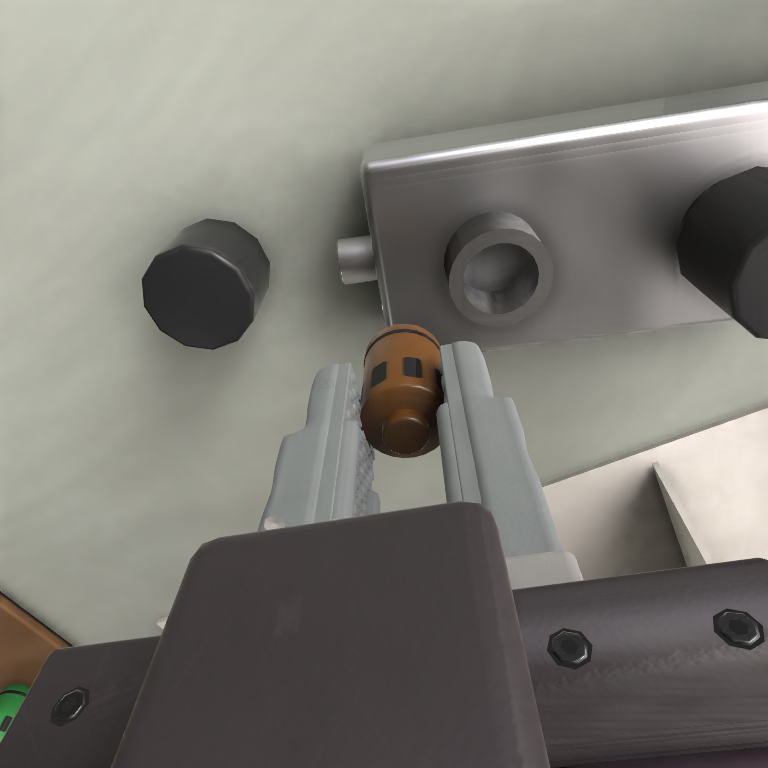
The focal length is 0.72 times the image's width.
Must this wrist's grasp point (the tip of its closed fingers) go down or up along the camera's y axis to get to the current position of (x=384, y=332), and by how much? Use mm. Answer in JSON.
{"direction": "up", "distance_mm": 19}

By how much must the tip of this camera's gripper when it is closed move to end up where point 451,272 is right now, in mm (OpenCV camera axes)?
(17, -41, 32)

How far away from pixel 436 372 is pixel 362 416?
0.02m

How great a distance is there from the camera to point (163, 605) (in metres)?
0.38

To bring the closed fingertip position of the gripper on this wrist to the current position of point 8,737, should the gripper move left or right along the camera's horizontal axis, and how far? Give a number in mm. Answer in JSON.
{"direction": "left", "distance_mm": 51}

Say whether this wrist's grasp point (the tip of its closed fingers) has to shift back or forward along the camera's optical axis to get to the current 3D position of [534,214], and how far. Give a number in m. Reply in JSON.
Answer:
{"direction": "forward", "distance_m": 0.041}

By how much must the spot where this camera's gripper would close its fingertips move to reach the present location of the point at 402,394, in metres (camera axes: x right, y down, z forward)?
(-0.001, -0.001, -0.017)

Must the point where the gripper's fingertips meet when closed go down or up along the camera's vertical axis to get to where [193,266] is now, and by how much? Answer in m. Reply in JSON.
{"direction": "up", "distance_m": 0.048}

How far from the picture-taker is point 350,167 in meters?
0.23

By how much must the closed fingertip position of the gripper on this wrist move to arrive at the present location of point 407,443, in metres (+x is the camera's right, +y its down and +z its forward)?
(0.000, 0.012, -0.015)

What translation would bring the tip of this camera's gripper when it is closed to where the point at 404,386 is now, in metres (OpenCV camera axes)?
(-0.001, -0.003, -0.017)

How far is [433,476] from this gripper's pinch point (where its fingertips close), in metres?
0.17

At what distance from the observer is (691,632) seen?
0.06m

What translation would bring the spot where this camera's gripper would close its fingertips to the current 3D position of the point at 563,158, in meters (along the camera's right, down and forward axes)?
(0.054, -0.079, 0.031)

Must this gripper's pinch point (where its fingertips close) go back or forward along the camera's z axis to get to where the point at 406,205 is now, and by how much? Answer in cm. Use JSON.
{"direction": "forward", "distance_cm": 4.0}

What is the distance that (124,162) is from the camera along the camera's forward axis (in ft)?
0.76

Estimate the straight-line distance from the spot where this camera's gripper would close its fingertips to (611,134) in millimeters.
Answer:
113

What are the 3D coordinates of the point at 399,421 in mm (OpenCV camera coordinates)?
(4, 9, 140)

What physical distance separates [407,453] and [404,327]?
41mm

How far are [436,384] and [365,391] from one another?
0.74 inches
